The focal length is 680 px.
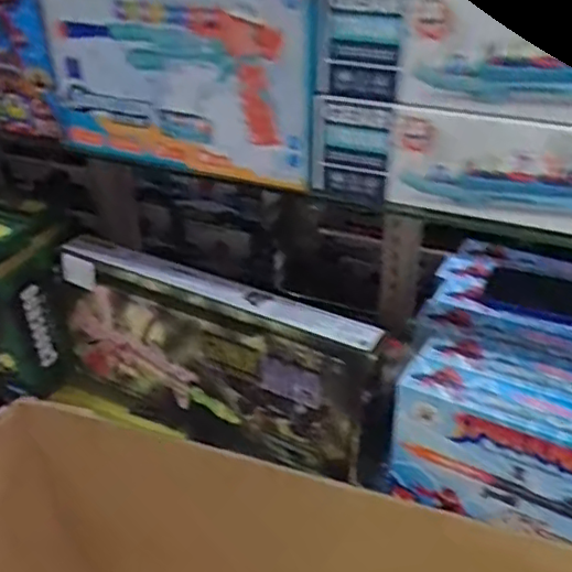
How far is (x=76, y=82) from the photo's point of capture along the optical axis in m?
0.588

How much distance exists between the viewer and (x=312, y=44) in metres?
0.492

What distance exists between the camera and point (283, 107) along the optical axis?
52.3 centimetres

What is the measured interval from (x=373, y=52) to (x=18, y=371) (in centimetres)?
66.1

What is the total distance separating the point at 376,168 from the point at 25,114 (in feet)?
1.130

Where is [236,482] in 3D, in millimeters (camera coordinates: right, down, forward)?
(-57, 225, 771)

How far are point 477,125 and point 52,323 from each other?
60.8 cm

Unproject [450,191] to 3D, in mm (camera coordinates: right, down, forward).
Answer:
(124, -71, 512)

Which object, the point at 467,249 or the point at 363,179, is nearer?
the point at 363,179

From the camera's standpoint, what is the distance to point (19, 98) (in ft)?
2.046

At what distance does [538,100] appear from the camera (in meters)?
0.464

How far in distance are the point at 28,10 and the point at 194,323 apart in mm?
366

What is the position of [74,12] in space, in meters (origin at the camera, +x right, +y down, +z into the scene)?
(-0.169, -0.219, 0.543)

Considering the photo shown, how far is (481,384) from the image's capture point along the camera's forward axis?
65.6 centimetres

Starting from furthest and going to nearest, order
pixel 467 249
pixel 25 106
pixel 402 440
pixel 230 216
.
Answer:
pixel 230 216, pixel 467 249, pixel 402 440, pixel 25 106

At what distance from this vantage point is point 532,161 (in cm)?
47.8

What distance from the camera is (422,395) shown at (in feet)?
2.195

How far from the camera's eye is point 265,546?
2.661ft

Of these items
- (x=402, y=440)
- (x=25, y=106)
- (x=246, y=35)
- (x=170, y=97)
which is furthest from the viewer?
(x=402, y=440)

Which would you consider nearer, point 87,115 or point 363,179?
point 363,179

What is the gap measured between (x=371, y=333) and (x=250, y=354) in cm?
14.2

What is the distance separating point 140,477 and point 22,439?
0.468ft

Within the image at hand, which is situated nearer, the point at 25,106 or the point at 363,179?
the point at 363,179
